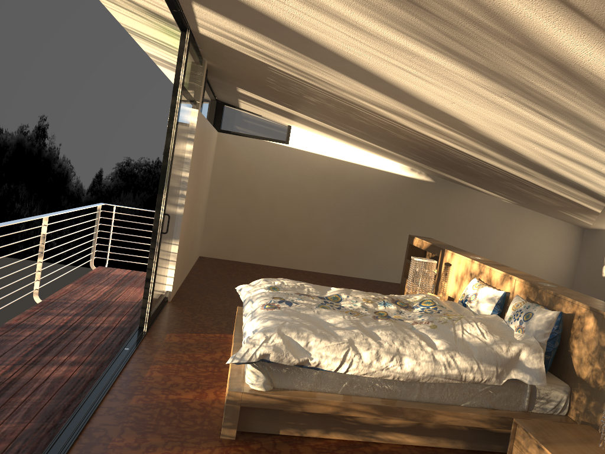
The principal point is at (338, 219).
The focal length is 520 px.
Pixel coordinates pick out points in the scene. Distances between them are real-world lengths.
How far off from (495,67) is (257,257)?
6.25 m

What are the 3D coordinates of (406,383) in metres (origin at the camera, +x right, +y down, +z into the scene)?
(0.39, 0.96, 3.06)

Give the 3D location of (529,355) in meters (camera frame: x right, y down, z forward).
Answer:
(1.17, 0.83, 3.20)

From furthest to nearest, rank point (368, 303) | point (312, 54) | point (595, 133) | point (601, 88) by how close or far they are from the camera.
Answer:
point (368, 303) > point (312, 54) > point (595, 133) > point (601, 88)

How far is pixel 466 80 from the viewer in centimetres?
313

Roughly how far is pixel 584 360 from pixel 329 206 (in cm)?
570

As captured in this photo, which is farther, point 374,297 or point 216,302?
point 216,302

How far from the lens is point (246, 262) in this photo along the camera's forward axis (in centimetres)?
841

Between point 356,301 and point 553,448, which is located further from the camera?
point 356,301

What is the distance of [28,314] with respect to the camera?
4.24m

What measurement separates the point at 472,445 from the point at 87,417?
2.20m

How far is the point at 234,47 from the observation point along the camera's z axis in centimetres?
427

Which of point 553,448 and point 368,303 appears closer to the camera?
point 553,448

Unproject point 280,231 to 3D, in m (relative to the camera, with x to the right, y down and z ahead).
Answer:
(-0.95, 0.20, 8.46)

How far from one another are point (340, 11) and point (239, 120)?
584 cm

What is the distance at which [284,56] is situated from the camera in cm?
401

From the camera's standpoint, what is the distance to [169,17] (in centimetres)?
398

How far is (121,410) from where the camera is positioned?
295 centimetres

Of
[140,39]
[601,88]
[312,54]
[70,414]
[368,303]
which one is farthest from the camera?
[140,39]

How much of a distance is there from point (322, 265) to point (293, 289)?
4.50 m

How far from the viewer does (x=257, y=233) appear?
27.6 feet

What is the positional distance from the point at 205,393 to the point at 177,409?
291 millimetres

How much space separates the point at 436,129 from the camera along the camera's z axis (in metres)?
4.88
